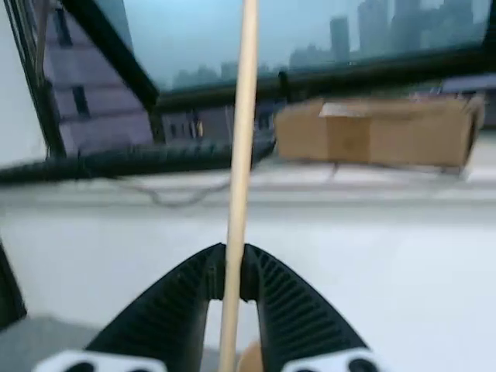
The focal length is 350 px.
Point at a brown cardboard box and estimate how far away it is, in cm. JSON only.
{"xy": [432, 131], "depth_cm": 28.6}
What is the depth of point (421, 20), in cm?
64.0
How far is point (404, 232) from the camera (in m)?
0.35
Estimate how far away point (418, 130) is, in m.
0.29
